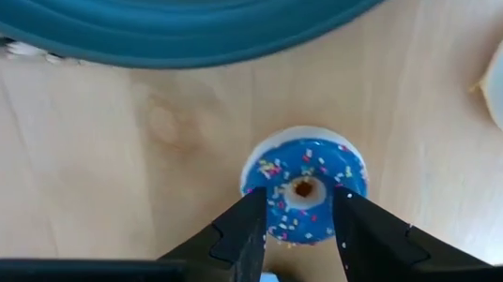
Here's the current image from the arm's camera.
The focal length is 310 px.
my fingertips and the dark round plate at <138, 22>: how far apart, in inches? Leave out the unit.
3.0

